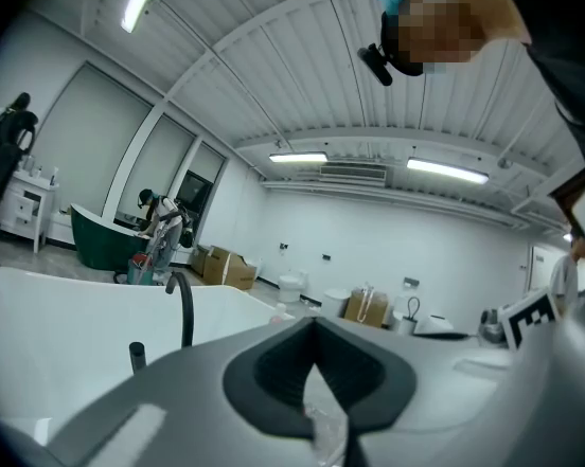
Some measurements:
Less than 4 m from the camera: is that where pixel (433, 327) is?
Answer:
yes
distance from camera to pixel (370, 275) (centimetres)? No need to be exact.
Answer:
267 cm
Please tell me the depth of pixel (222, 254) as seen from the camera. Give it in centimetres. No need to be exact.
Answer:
247 cm
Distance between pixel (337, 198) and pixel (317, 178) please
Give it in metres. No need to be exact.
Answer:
0.62 m
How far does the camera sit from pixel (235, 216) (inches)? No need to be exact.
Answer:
141 in
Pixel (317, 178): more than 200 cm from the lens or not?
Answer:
yes
